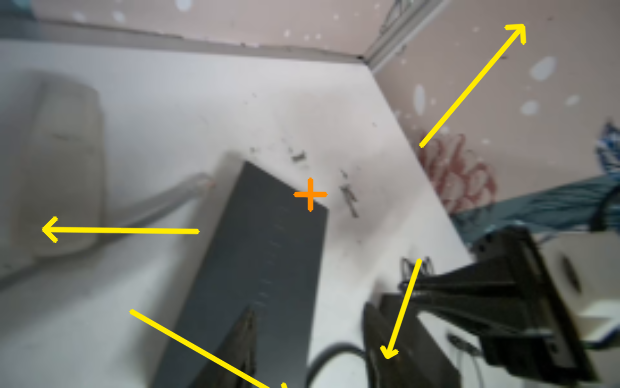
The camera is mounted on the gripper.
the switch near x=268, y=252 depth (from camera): 0.183 m
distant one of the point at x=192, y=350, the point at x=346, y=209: the point at x=346, y=209
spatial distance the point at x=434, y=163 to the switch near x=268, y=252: 0.523 m
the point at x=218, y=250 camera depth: 0.160 m
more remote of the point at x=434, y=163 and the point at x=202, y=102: the point at x=434, y=163
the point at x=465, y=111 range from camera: 0.478 m
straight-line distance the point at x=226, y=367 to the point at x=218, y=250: 0.106 m
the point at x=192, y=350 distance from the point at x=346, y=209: 0.216 m
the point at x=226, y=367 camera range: 0.063 m
